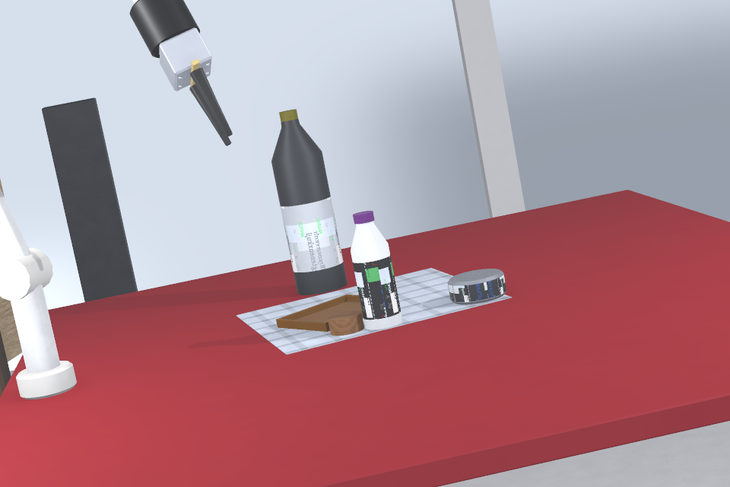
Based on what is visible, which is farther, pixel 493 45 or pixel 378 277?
pixel 493 45

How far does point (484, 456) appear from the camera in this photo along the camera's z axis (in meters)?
1.410

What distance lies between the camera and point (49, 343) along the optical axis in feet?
6.581

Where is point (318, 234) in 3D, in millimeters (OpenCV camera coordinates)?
(-78, -15, 2361)

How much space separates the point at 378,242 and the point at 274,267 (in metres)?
0.745

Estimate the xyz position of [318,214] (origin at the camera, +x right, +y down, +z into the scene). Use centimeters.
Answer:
(-7.7, -4.9, 235.8)

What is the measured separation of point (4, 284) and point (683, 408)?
39.47 inches

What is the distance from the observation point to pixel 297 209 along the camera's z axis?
2.354m

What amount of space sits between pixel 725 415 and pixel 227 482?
51.8 cm

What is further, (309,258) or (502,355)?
(309,258)

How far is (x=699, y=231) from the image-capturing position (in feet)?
7.508

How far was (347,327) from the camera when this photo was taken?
6.640 ft

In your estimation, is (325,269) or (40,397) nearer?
(40,397)

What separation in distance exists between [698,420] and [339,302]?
895mm

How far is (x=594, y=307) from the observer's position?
190.8cm

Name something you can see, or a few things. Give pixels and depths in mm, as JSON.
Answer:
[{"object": "can", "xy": [477, 286], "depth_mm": 2059}, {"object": "bottle", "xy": [307, 210], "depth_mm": 2352}]

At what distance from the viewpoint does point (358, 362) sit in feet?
6.084

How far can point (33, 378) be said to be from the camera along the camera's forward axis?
1.987 meters
